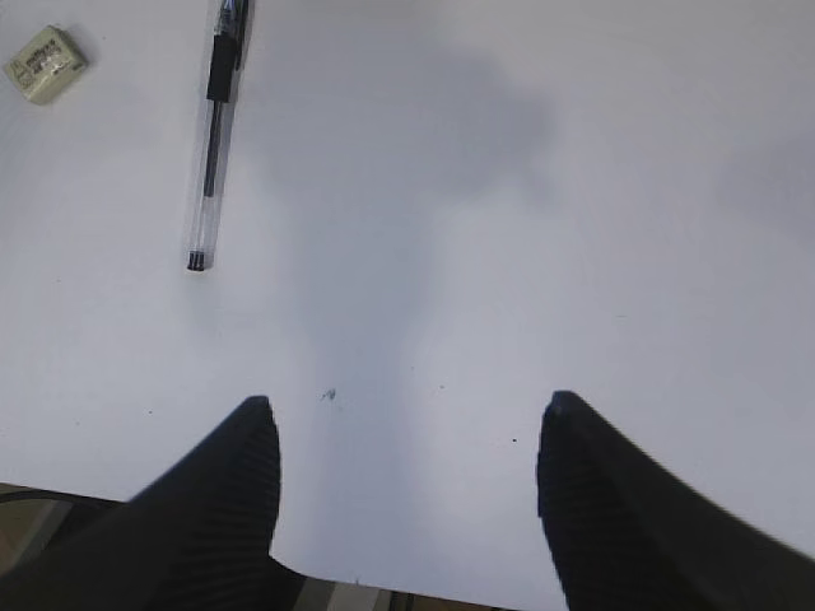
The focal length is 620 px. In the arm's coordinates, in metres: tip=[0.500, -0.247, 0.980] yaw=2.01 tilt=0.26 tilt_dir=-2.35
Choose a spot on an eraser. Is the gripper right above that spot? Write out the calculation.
Eraser: at (45, 61)
Going straight down, the gripper lands at: (431, 262)
Gap right in the picture ≈ -0.183 m
Gap up in the picture ≈ 0.095 m
Picture right, in the arm's axes = (cos(yaw), sin(yaw)) = (cos(2.01), sin(2.01)) = (-0.425, 0.905)
Picture up, in the arm's axes = (-sin(yaw), cos(yaw)) = (-0.905, -0.425)
Move = gap right × picture right + gap up × picture up = -0.183 × (-0.425, 0.905) + 0.095 × (-0.905, -0.425) = (-0.008, -0.206) m
New position = tip + move = (0.500, -0.247) + (-0.008, -0.206) = (0.492, -0.453) m
Length of the move = √((-0.008)² + (-0.206)²) = 0.206 m
Lined up (within 0.02 m)? 0.206 ≥ 0.02, so no
